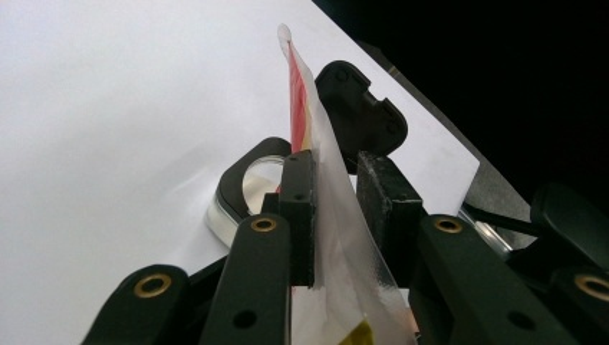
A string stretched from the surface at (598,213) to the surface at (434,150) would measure 20.3 centimeters.
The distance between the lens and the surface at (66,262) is 23.0 centimeters.
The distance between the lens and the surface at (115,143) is 27.7 centimeters.
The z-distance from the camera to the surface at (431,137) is 45.3 centimeters.
